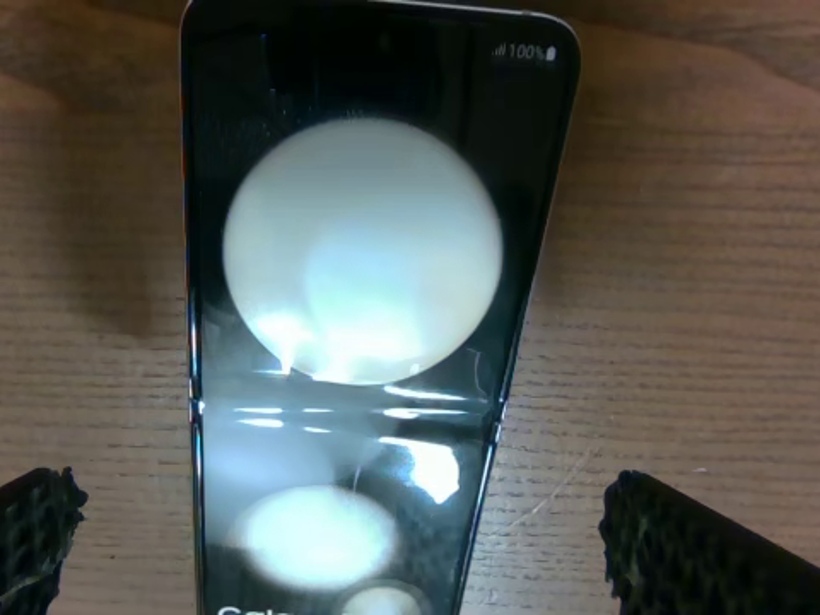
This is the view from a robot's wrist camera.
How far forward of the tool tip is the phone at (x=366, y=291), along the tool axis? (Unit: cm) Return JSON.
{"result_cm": 3.2}
